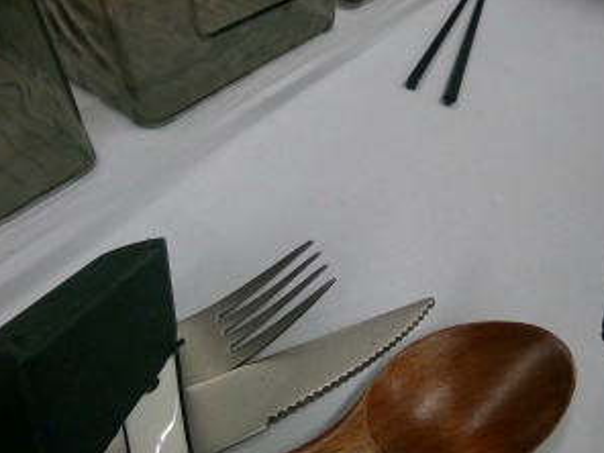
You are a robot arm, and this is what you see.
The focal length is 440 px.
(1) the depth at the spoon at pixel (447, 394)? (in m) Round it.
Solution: 0.13
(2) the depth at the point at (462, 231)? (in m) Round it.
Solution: 0.18
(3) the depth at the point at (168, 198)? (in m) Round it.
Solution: 0.18
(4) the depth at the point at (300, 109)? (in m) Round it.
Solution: 0.23
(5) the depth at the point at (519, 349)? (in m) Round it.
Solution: 0.13
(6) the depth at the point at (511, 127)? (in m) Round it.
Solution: 0.23
